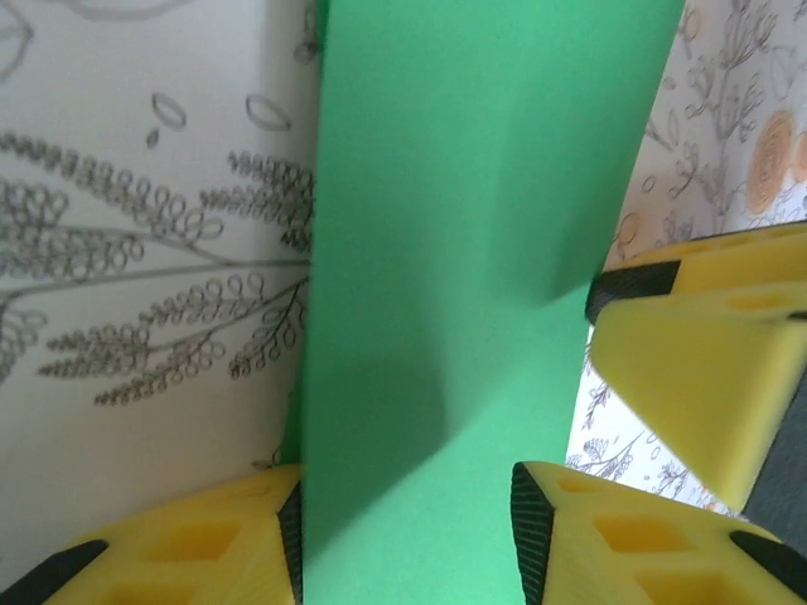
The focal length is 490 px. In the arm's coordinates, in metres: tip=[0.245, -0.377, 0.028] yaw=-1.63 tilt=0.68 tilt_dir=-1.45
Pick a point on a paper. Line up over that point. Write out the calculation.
Paper: pixel (478, 252)
Where the gripper would land: (388, 459)
Gap right in the image ≈ 0.025 m
Gap up in the image ≈ 0.040 m
Image right, in the arm's axes = (cos(yaw), sin(yaw)) = (cos(-1.63), sin(-1.63)) = (-0.059, -0.998)
Image up, in the arm's axes = (-sin(yaw), cos(yaw)) = (0.998, -0.059)
Move = gap right × image right + gap up × image up = 0.025 × (-0.059, -0.998) + 0.040 × (0.998, -0.059) = (0.038, -0.027) m
Target = tip + move = (0.245, -0.377) + (0.038, -0.027) = (0.283, -0.404) m
Distance to move = √(0.038² + (-0.027)²) = 0.047 m
Lined up already (within 0.02 m)? 0.047 ≥ 0.02, so no
